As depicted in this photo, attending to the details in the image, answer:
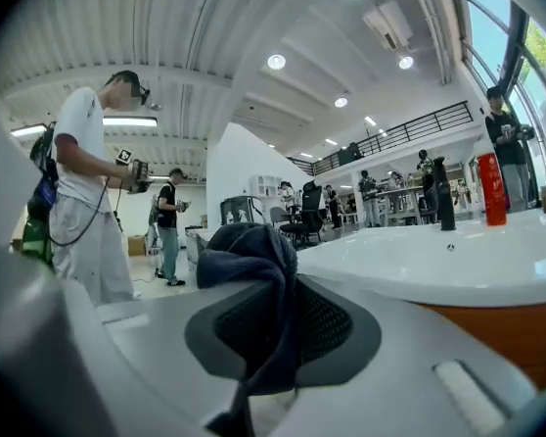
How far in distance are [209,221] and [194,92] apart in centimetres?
245.0

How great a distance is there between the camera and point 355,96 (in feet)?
16.456

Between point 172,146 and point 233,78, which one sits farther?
point 172,146

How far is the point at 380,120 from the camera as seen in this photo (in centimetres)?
470.9

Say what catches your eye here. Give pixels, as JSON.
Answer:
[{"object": "dark cloth", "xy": [250, 252]}]

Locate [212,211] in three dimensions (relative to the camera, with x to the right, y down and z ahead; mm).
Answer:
(-1327, -148, 3178)

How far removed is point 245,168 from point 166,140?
210.3cm

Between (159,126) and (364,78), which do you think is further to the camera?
(364,78)

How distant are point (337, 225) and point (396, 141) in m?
4.123

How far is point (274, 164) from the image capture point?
15.449 ft

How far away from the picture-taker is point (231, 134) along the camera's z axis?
377.6cm

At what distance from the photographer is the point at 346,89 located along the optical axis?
4.843 m

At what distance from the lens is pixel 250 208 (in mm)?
2831

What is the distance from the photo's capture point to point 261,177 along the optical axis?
4.272 metres

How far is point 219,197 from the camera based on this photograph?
10.955 ft

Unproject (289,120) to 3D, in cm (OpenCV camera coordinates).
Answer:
(84.5, -562.3, 737.6)

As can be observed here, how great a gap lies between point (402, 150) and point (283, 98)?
18.855 ft

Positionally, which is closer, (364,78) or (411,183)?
(411,183)
